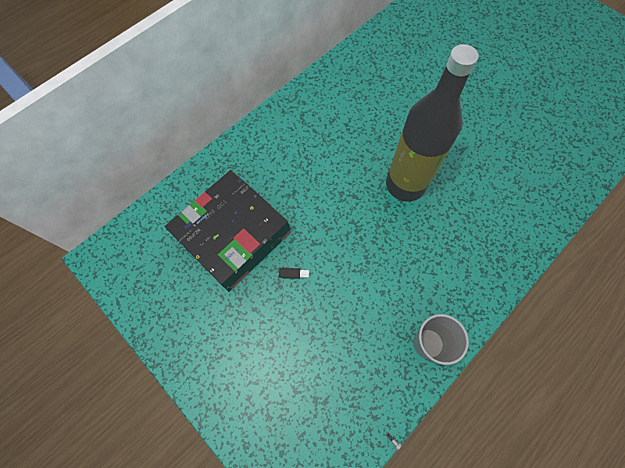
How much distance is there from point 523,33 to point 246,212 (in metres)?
0.730

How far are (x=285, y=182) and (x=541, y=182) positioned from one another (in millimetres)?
473

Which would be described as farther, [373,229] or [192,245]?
[373,229]

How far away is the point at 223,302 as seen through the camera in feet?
2.080

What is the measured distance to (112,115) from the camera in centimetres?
63.3

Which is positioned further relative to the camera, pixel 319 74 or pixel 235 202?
pixel 319 74

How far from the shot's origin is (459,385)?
1295mm

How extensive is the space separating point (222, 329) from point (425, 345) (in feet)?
1.067

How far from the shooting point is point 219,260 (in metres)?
0.602

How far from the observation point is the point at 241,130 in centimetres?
75.5

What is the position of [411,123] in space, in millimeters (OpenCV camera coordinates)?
(137, -153, 528)

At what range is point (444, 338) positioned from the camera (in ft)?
1.953

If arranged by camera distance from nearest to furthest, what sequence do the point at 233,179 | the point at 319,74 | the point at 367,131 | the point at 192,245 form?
1. the point at 192,245
2. the point at 233,179
3. the point at 367,131
4. the point at 319,74

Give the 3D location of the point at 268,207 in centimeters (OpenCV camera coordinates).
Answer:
(-7.3, -4.3, 63.4)

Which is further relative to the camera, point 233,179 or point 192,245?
point 233,179

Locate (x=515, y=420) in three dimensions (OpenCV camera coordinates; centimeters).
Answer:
(66.7, 61.6, 125.5)

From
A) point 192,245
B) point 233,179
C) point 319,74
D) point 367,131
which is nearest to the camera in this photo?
point 192,245

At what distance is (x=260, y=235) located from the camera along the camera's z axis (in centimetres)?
61.6

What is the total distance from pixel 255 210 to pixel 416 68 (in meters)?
0.474

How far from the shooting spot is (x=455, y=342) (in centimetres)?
56.0

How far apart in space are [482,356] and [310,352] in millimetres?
967

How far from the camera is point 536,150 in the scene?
2.397ft

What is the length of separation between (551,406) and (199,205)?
1.324 m
